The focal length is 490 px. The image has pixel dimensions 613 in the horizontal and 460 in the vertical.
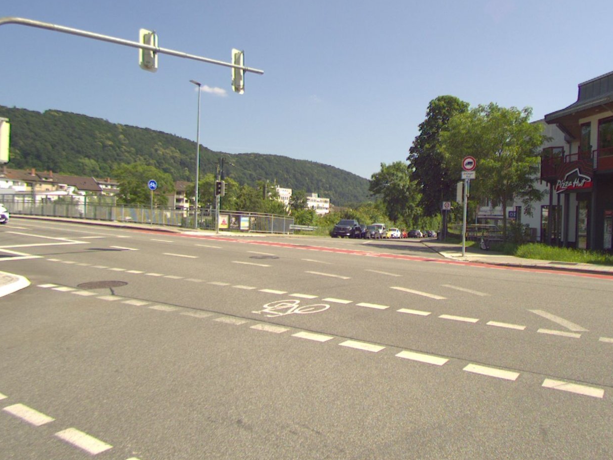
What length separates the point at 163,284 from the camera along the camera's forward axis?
32.2 feet

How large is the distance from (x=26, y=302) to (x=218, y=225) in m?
24.2

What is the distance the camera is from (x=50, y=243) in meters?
17.7

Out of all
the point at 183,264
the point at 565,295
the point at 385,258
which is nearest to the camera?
the point at 565,295

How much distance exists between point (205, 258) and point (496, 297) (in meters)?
8.46

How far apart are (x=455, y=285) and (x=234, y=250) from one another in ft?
29.4

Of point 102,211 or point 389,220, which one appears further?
point 389,220

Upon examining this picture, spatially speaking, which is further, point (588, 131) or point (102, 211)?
point (102, 211)

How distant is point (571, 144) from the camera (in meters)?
33.0

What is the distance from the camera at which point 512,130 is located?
25002 mm

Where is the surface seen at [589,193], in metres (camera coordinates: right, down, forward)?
(14.75, -1.83, 25.14)

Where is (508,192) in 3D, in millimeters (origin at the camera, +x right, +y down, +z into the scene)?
(11027, -1957, 26542)

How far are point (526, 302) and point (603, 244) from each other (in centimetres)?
1935

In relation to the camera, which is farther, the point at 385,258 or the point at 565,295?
the point at 385,258

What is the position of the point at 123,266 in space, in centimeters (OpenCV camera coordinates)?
(-457, 87, 1260)

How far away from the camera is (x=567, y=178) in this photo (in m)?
24.1

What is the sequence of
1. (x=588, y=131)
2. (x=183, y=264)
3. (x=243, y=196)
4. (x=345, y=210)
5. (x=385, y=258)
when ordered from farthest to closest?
(x=345, y=210) > (x=243, y=196) > (x=588, y=131) > (x=385, y=258) > (x=183, y=264)

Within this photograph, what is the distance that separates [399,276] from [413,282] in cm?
109

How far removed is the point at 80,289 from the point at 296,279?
408 centimetres

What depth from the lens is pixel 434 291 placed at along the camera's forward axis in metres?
9.43

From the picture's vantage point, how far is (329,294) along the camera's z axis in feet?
28.7

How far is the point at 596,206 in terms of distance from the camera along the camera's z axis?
2268cm

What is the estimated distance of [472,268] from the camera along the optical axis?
47.0ft
